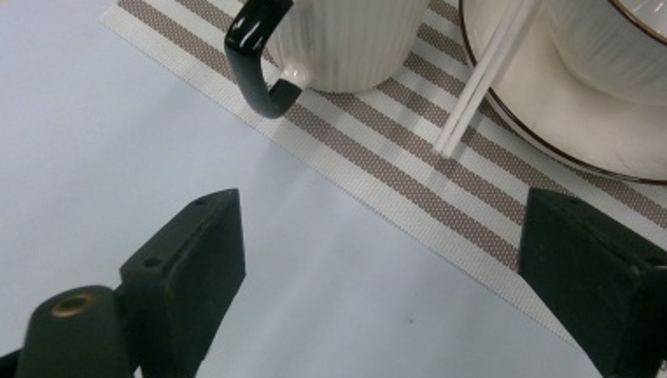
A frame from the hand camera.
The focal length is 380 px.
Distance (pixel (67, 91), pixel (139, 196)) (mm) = 75
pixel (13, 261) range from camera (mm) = 181
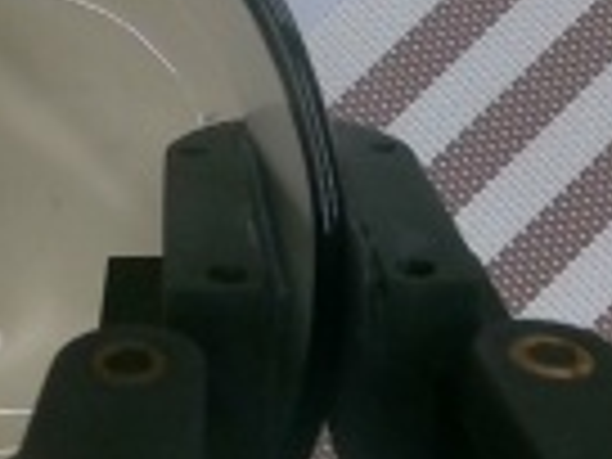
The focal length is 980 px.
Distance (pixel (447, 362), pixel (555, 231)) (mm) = 137
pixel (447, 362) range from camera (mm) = 77
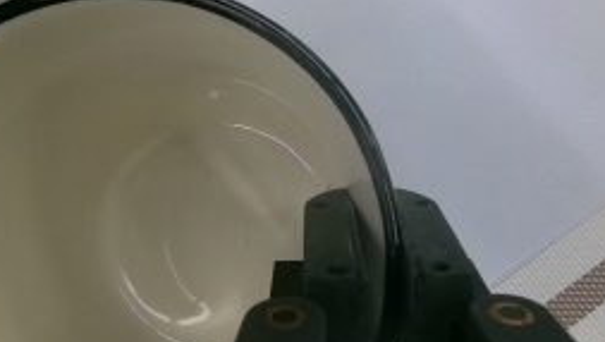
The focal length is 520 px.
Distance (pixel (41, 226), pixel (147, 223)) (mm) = 47
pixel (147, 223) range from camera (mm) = 163
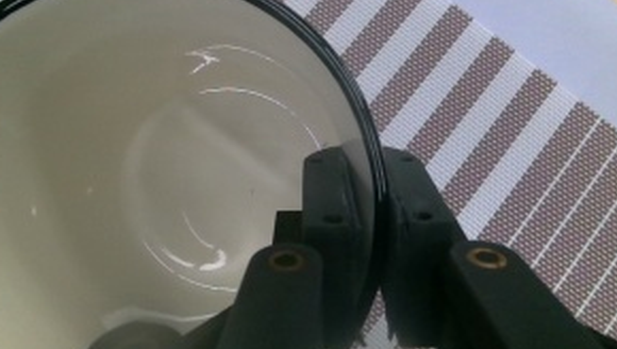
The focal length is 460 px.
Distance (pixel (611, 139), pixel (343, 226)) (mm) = 172
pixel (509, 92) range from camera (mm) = 194
